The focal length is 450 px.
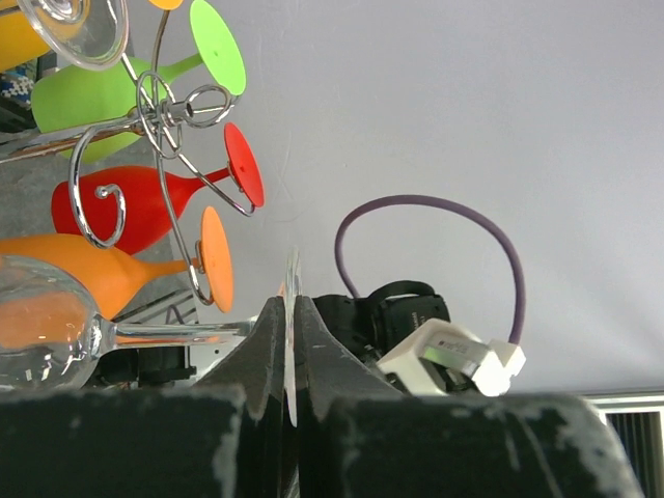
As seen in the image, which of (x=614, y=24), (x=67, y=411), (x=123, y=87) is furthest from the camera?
(x=614, y=24)

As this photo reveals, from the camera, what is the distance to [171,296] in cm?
84.8

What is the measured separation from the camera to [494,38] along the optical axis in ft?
2.569

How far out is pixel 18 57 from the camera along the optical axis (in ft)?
0.969

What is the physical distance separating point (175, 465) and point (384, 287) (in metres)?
0.367

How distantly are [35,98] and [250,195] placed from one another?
0.201 metres

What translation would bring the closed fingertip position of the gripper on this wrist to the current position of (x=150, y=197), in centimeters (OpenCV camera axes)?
(-14.1, -6.3, 22.1)

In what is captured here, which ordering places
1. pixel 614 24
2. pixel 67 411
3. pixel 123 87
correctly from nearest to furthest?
pixel 67 411
pixel 123 87
pixel 614 24

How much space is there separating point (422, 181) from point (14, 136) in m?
0.638

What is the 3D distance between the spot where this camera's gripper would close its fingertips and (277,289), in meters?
0.765

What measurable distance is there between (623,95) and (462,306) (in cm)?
43.4

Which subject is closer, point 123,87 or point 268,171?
point 123,87

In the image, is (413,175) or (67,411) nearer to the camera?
(67,411)

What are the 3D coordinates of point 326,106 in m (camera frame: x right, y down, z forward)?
(-0.012, -0.268, 0.844)

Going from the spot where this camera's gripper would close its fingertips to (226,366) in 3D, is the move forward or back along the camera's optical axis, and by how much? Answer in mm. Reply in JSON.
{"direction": "back", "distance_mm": 61}

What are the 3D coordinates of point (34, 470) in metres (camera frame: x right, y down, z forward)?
(-0.020, 0.015, 0.028)

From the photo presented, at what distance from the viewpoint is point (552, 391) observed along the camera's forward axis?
83.5 centimetres

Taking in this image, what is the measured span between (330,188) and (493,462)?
0.840 metres

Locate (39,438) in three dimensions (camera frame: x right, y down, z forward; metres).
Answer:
(-0.020, 0.013, 0.030)

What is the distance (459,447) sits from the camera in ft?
0.104

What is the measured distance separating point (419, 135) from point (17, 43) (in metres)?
0.658

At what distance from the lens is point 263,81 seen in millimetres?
856

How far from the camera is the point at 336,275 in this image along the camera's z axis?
0.880m

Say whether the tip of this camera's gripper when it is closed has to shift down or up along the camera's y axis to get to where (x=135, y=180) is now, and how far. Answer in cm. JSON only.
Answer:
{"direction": "up", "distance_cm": 7.8}

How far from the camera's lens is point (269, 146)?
87.0 cm

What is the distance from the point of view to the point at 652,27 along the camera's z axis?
0.742 m
